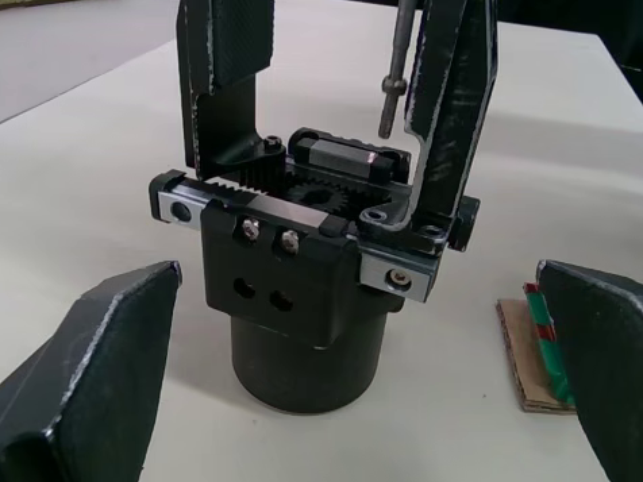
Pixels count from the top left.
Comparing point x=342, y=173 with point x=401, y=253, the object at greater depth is point x=342, y=173.
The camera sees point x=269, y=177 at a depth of 5.9 inches.
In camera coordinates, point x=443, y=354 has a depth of 7.1 inches.
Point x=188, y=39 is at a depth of 4.5 inches.
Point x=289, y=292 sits 4.7 inches from the camera.
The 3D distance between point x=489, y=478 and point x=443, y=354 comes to 1.8 inches.
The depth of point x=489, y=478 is 5.6 inches.
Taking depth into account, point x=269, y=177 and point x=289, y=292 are 1.7 inches apart.
